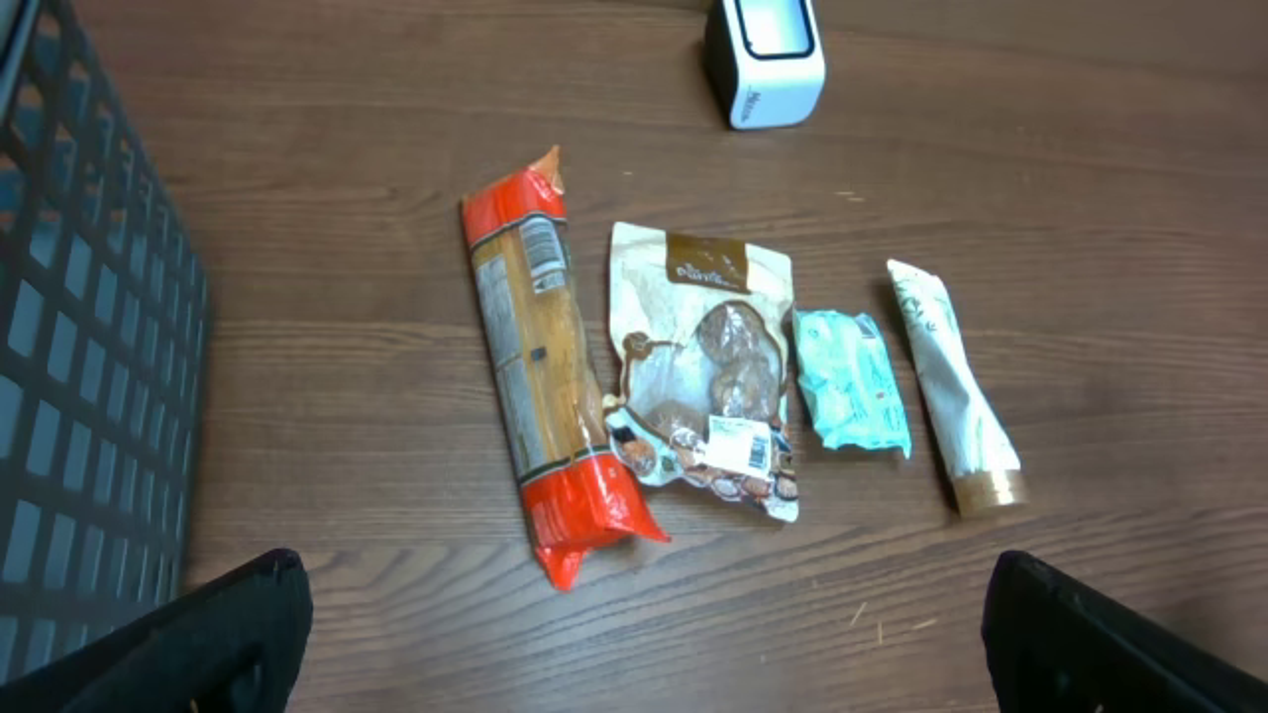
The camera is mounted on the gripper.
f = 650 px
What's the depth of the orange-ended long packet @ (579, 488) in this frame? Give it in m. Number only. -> 0.389
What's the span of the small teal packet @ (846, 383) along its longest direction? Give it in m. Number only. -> 0.113
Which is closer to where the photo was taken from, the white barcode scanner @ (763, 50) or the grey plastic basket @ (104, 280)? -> grey plastic basket
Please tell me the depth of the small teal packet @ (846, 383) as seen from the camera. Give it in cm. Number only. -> 48.8
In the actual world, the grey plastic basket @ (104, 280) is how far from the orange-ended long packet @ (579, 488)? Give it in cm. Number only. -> 25.2
